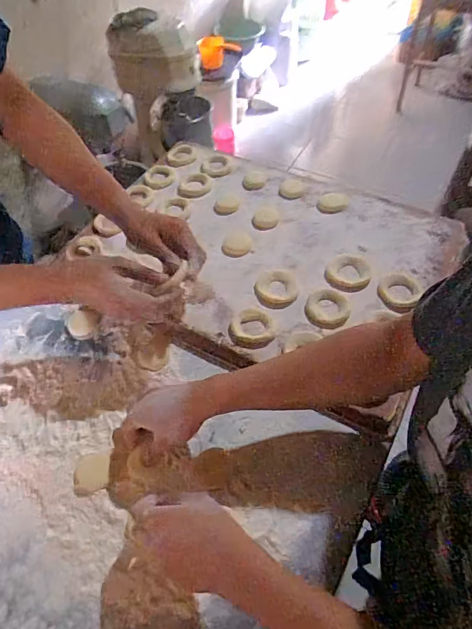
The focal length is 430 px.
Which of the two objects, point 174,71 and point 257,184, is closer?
point 257,184

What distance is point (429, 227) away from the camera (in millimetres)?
763

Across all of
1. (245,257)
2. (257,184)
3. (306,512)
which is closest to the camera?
(306,512)

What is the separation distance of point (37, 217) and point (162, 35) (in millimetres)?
1673

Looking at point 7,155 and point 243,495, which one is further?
point 7,155

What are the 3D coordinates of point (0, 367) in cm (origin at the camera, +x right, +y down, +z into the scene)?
(-35.0, 7.9, 63.5)

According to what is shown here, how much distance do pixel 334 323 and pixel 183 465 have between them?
295 millimetres

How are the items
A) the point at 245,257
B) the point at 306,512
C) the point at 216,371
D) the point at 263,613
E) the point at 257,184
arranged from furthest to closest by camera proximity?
the point at 257,184 → the point at 245,257 → the point at 216,371 → the point at 306,512 → the point at 263,613

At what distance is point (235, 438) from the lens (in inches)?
22.48

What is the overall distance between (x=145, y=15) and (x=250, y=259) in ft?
5.58

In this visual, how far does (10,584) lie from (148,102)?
2.07m

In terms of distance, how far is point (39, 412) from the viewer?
23.37 inches

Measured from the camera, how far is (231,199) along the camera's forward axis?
0.83 meters

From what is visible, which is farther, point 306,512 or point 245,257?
point 245,257

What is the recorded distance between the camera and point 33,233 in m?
0.76

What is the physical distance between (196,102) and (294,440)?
2115mm

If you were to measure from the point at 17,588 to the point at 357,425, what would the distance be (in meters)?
0.44

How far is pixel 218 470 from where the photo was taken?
1.762 ft

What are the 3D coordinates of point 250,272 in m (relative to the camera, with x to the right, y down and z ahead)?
(0.024, -0.069, 0.707)

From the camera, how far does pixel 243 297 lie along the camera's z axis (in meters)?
0.67

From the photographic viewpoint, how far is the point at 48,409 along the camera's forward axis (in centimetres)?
59.7

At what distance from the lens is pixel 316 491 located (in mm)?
516

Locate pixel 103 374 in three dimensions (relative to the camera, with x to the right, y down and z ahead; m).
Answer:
(-0.196, 0.089, 0.638)
